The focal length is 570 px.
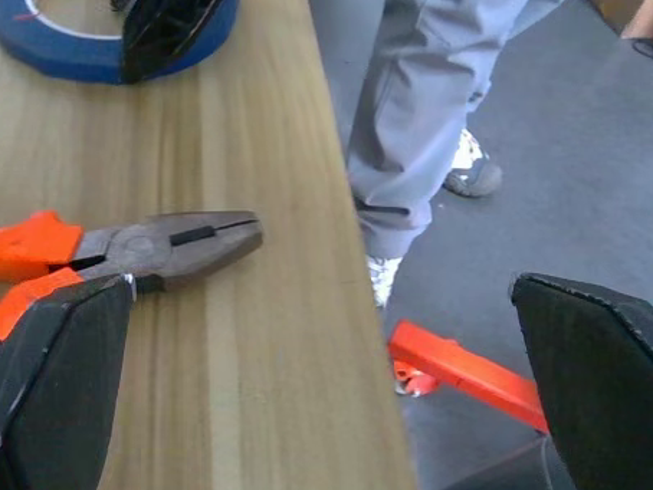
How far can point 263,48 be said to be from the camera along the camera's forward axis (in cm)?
25.9

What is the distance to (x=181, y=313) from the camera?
17.3cm

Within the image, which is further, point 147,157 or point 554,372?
point 147,157

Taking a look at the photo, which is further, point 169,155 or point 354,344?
point 169,155

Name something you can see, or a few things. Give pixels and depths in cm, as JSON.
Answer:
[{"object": "pliers", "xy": [36, 263], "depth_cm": 16.0}]

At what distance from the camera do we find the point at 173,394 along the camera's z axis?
0.16 metres

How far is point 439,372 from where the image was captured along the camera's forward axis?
755 millimetres

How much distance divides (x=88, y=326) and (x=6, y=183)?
0.14 m

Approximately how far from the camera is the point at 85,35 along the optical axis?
233 millimetres

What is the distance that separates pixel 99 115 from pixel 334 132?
0.10 metres

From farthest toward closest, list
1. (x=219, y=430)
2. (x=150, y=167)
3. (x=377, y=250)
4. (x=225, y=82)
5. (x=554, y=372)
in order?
(x=377, y=250) → (x=225, y=82) → (x=150, y=167) → (x=219, y=430) → (x=554, y=372)

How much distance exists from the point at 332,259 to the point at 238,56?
11.6 centimetres

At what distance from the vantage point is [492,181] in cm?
111.4

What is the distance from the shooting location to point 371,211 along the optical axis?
2.863ft

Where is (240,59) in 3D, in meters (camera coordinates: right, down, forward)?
(-0.039, -0.084, 0.252)

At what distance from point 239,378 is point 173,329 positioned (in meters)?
0.03

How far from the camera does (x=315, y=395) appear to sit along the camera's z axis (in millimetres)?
164

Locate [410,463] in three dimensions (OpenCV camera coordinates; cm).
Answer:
(2.3, 6.0, 15.6)
